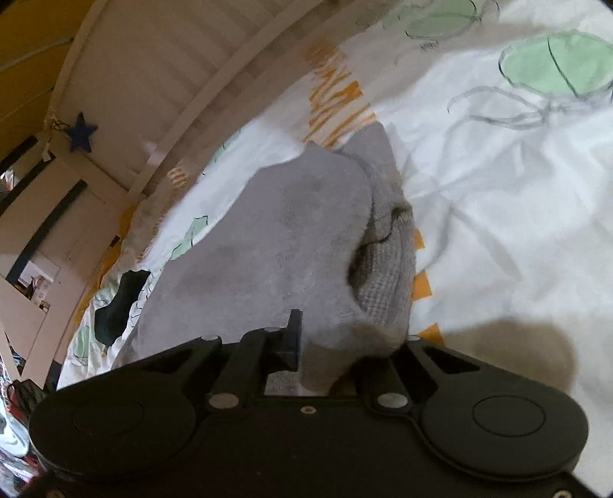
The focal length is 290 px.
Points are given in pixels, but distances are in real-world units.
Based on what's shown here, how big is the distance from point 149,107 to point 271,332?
4.452 feet

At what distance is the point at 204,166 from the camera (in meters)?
0.983

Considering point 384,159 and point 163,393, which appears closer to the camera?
point 163,393

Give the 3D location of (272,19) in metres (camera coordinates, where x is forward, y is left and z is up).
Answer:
(0.781, 0.138, 0.851)

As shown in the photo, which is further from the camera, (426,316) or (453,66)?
(453,66)

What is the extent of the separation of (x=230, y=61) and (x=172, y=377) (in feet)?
3.764

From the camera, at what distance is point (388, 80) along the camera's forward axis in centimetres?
26.7

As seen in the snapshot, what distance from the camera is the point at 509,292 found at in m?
0.080

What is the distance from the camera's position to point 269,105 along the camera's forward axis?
68.4 cm

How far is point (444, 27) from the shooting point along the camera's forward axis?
247mm

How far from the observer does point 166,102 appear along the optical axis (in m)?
1.017

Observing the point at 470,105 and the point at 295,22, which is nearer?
the point at 470,105

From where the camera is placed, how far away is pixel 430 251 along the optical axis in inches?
4.63

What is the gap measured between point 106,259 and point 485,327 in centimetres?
143.9

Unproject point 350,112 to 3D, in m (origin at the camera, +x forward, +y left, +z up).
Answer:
(0.293, -0.046, 0.158)

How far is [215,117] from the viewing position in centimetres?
107.1

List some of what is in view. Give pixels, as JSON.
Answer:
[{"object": "sweater", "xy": [268, 245]}]

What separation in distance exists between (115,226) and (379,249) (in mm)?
1503
